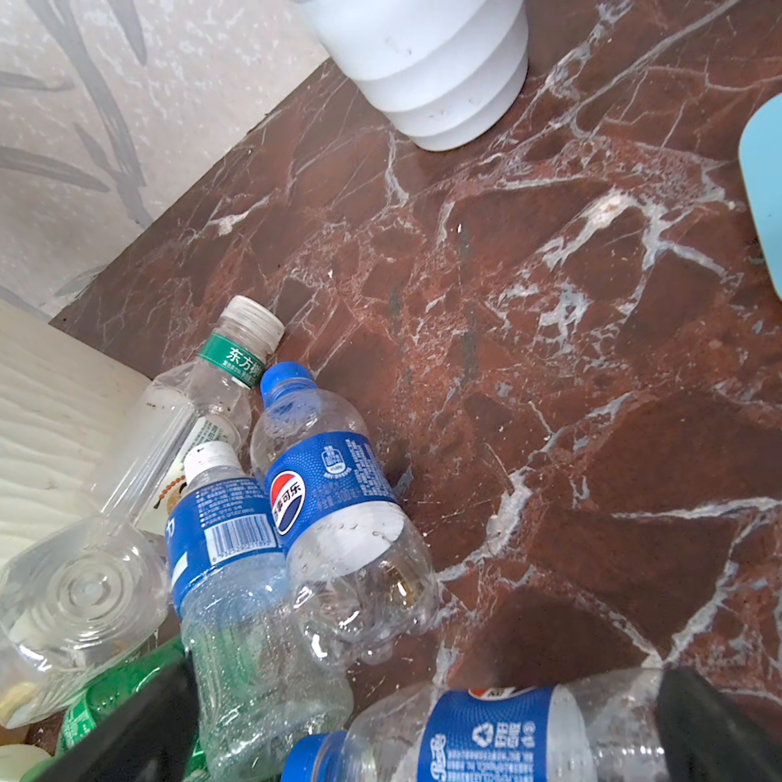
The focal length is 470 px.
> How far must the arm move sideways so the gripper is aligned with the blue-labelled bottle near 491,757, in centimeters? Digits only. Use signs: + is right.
+2.2
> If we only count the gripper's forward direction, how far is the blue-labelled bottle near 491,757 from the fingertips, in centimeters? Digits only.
1.9
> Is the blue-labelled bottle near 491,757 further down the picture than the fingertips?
yes
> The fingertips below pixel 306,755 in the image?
no
